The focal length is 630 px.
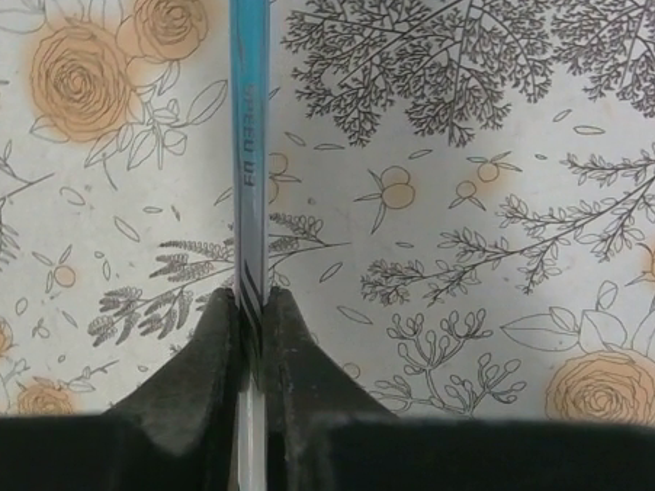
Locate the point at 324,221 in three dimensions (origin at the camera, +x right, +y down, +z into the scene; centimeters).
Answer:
(-0.2, -0.9, 22.6)

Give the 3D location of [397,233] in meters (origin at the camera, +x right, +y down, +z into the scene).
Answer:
(0.024, -0.005, 0.225)

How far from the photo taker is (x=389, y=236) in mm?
225

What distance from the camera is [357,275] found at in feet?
0.757

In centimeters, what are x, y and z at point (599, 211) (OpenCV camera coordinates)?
(8.8, -1.1, 21.6)

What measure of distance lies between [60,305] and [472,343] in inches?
6.34

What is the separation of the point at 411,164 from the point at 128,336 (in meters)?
0.129

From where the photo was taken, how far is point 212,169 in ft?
0.733

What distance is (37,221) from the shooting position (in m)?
0.236

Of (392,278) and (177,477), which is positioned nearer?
(177,477)

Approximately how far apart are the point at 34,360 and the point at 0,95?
111 millimetres

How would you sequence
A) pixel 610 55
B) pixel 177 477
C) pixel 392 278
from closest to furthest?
pixel 177 477
pixel 610 55
pixel 392 278

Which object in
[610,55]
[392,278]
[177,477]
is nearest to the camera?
[177,477]

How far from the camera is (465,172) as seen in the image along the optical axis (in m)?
0.216

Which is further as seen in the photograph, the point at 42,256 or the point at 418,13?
the point at 42,256

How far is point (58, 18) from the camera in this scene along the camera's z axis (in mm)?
212

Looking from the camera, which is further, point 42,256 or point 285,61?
point 42,256

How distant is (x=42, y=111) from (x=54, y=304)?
0.078 m

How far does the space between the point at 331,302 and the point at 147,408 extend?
159 mm

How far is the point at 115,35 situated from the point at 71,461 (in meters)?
0.209

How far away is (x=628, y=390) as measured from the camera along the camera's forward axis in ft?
0.768

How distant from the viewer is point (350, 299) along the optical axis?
23.4cm

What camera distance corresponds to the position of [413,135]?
0.214 m
